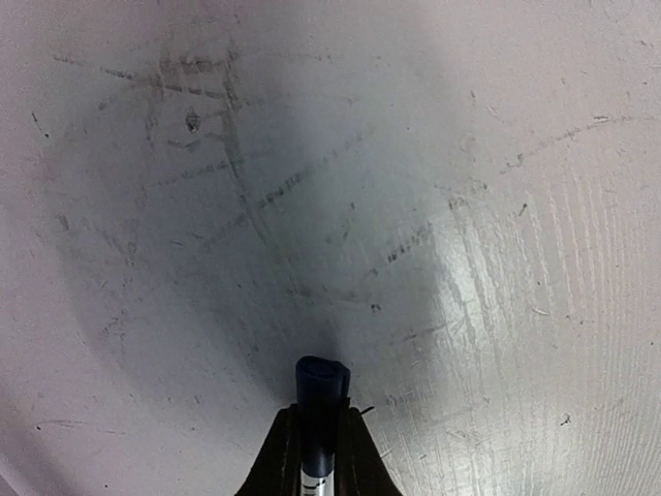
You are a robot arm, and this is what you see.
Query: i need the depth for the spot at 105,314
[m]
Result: 0.101 meters
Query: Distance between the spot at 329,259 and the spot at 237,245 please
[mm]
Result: 24 millimeters
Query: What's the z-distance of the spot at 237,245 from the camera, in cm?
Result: 8.8 centimeters
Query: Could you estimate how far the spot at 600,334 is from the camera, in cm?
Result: 8.4 centimeters
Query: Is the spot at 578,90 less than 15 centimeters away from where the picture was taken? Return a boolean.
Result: true
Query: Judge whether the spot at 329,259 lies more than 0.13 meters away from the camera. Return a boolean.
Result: false
